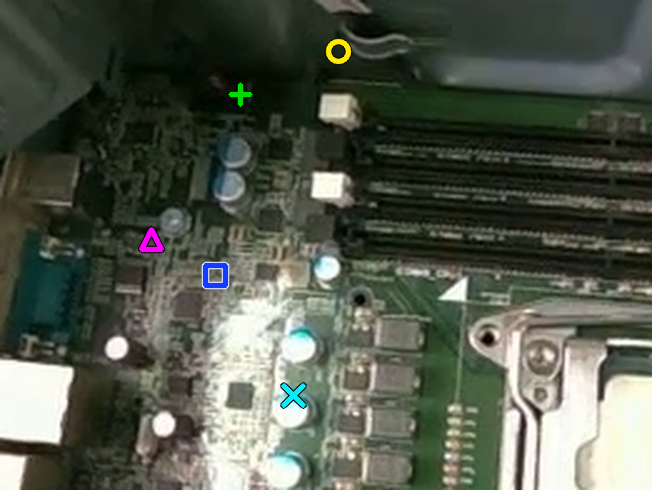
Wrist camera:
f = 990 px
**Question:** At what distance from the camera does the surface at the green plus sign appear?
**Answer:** About 263 mm

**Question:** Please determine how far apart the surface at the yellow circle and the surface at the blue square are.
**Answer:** About 64 mm

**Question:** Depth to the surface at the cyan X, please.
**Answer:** About 235 mm

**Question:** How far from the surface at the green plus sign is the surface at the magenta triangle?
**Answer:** About 45 mm

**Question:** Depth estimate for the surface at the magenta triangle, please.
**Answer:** About 258 mm

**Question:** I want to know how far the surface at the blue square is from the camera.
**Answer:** About 253 mm

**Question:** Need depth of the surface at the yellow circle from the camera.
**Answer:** About 244 mm

